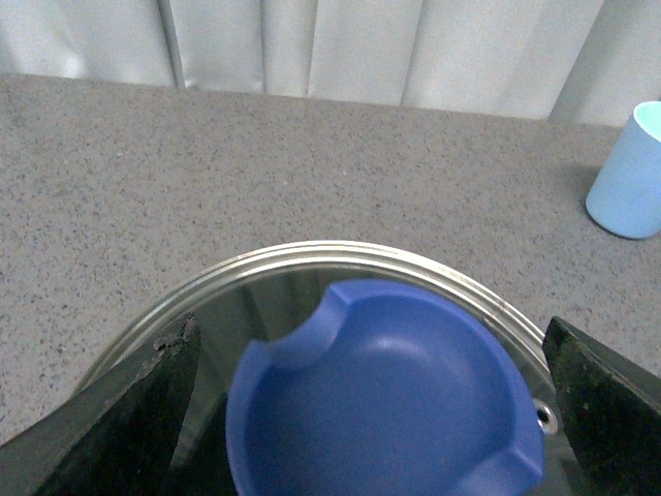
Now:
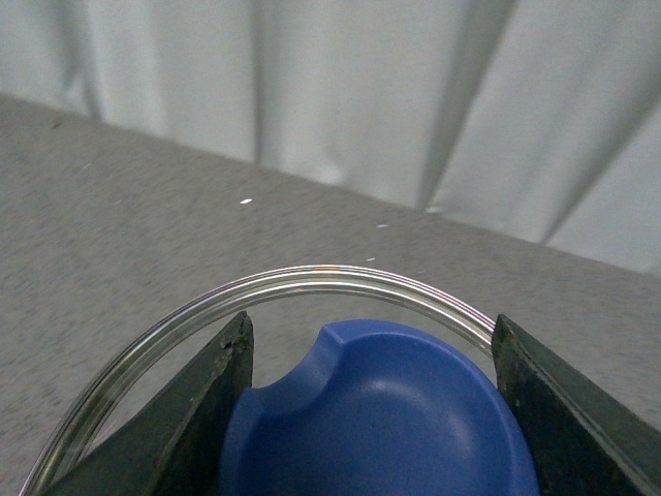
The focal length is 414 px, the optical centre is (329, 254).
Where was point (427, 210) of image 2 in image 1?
[184, 84]
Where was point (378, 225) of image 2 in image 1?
[127, 106]
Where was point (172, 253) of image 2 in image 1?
out of view
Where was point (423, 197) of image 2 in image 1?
[174, 71]
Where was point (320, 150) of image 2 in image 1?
[49, 40]
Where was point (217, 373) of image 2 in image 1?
on the gripper
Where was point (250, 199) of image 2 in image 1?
out of view
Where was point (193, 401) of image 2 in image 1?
on the gripper
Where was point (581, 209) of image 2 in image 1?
[314, 46]
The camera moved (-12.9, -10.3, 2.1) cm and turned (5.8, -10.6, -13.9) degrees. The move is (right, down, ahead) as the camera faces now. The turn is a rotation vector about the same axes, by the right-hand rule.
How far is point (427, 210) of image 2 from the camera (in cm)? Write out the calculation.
Same point in image 1: (184, 84)
Lens distortion: small
Without the rotation = (184, 84) rotated by (-5.8, 10.6, 13.9) degrees = (305, 118)
Parallax in x = 305 - 427 = -122 px
Pixels from centre = 305 - 329 = -24 px
Depth = (focal length * move right - pixels from centre * move ahead) / parallax = (414 * (-12.9) - (-24) * 2.1) / (-122) = (-5340.6 - (-50.4)) / (-122) = -5290.2 / (-122) = 43.4 cm
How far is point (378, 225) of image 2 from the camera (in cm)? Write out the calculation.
Same point in image 1: (127, 106)
Lens distortion: small
Without the rotation = (127, 106) rotated by (-5.8, 10.6, 13.9) degrees = (251, 128)
Parallax in x = 251 - 378 = -127 px
Pixels from centre = 251 - 329 = -78 px
Depth = (focal length * move right - pixels from centre * move ahead) / parallax = (414 * (-12.9) - (-78) * 2.1) / (-127) = (-5340.6 - (-163.8)) / (-127) = -5176.8 / (-127) = 40.8 cm
